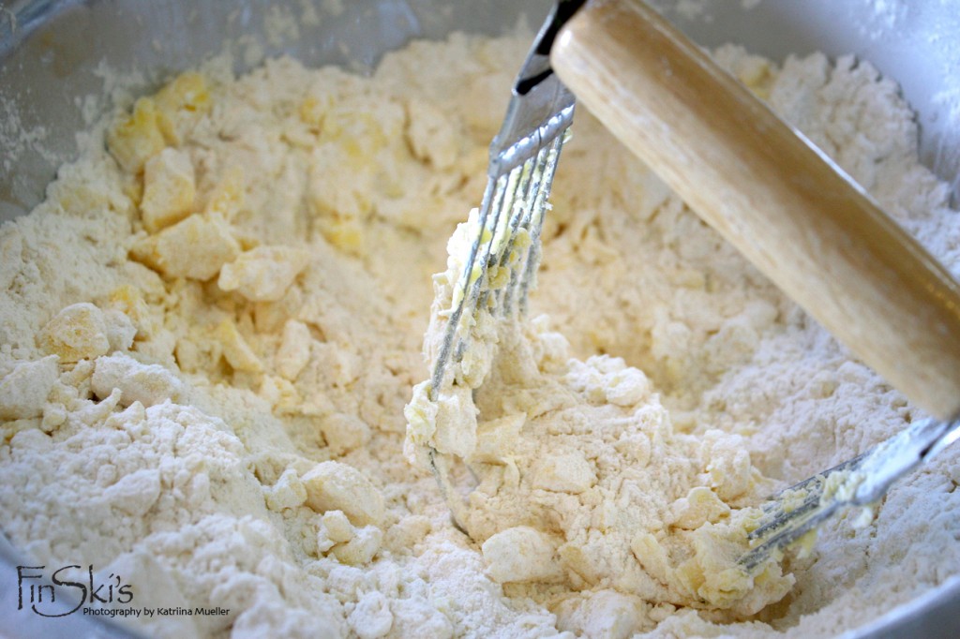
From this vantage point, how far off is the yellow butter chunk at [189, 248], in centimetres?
26.3 cm

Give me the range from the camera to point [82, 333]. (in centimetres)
23.0 cm

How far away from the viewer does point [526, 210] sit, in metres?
0.234 m

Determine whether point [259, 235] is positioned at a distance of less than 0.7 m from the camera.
yep

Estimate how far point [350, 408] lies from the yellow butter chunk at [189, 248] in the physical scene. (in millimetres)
49 mm

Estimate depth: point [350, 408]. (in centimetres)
26.4 cm

